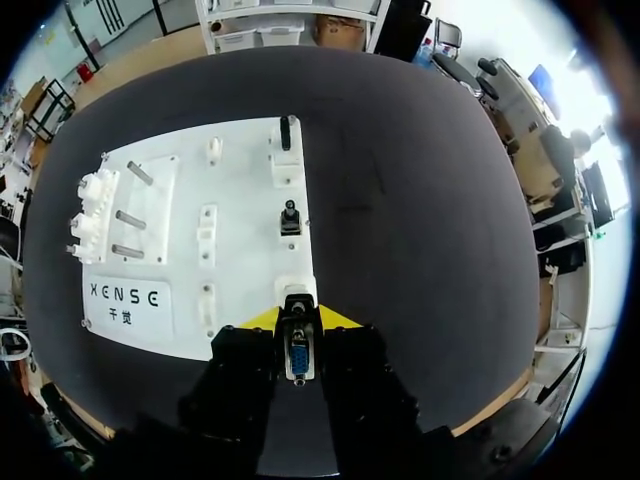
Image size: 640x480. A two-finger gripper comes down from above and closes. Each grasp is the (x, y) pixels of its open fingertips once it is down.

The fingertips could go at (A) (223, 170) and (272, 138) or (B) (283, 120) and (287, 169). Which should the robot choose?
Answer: B

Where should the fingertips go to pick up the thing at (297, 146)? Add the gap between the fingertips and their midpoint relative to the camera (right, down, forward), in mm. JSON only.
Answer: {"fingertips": [[261, 149], [308, 143]], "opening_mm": 43, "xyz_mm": [-22, -81, 182]}

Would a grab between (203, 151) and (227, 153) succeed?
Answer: Yes

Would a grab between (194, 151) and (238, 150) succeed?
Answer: Yes

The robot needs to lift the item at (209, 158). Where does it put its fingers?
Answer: [[202, 149], [231, 151]]

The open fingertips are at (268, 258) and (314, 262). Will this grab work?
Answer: No

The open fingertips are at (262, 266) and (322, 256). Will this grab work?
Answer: No

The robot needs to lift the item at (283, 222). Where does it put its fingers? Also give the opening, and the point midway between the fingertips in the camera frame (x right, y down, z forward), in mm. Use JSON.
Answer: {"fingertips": [[268, 224], [313, 223]], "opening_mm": 38, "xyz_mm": [-15, -9, 183]}

